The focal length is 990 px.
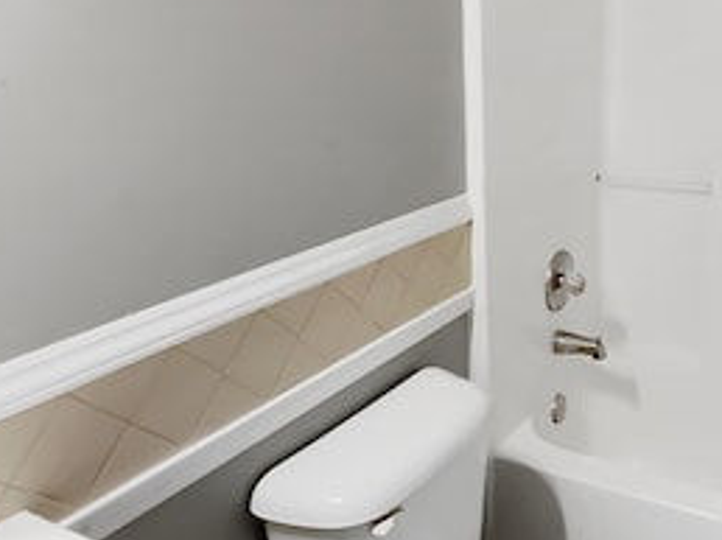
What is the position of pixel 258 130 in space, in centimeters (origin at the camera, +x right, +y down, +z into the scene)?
(-13, -19, 138)

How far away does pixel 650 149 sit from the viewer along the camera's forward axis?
230 centimetres

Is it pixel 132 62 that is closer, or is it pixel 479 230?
pixel 132 62

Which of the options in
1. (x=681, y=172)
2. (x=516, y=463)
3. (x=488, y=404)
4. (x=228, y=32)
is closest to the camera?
(x=228, y=32)

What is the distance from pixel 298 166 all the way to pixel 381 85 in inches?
9.6

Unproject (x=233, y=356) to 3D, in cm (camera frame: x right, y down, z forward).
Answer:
(-17, 12, 134)

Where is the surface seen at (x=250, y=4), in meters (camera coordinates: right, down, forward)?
(-0.14, -0.35, 1.35)

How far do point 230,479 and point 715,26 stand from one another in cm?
151

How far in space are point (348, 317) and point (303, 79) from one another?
14.4 inches

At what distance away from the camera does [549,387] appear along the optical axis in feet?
7.11

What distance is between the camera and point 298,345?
4.76ft

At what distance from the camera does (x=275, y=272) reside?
1.41 meters

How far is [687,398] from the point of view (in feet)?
7.46

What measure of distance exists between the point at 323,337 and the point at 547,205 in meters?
0.80

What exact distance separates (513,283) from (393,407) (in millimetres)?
537

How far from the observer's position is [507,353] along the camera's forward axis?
78.4 inches

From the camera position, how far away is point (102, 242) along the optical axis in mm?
1174

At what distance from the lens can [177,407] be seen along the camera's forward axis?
1.27 meters

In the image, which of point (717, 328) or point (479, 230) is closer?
point (479, 230)

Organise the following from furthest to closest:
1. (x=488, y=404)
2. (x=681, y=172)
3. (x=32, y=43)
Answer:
(x=681, y=172) > (x=488, y=404) > (x=32, y=43)

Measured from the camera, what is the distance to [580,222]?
89.9 inches

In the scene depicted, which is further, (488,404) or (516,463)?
(516,463)

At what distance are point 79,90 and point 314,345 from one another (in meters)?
0.52
